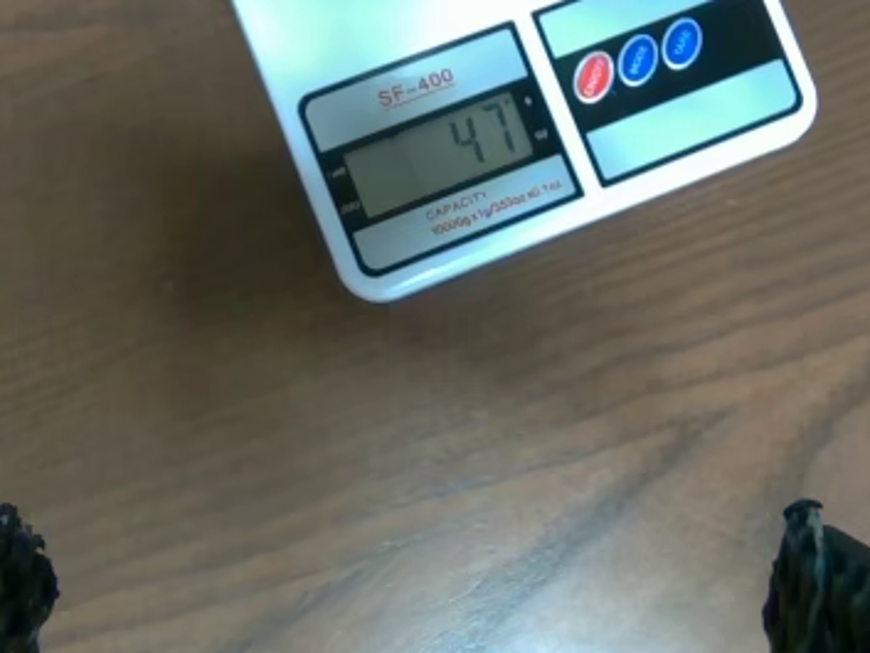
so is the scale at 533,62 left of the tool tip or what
no
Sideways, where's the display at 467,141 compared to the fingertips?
right 1.6 centimeters
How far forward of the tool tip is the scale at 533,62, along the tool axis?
16.6 centimeters
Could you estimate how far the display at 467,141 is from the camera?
22.8 centimeters
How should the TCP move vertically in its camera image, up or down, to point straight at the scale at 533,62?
up
